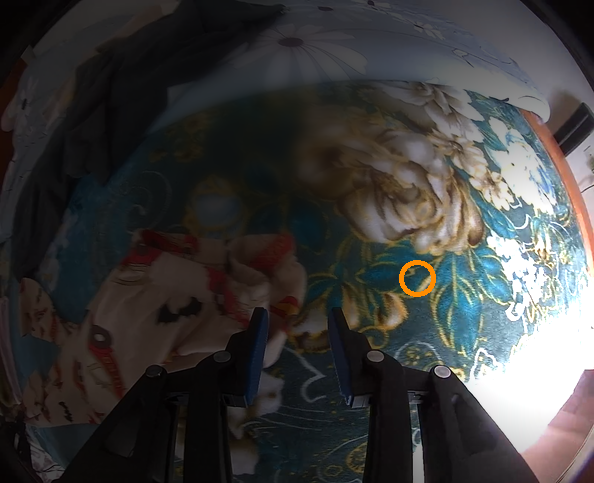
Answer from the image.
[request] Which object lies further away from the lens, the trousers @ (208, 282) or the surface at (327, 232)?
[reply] The surface at (327, 232)
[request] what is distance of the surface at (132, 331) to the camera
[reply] ~15.2 cm
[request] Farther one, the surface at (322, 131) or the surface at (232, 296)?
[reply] The surface at (322, 131)
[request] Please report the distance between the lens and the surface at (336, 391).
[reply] ~16.7 cm
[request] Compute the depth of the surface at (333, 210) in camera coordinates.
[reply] ~20.8 cm
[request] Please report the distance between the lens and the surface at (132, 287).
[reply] ~16.4 cm
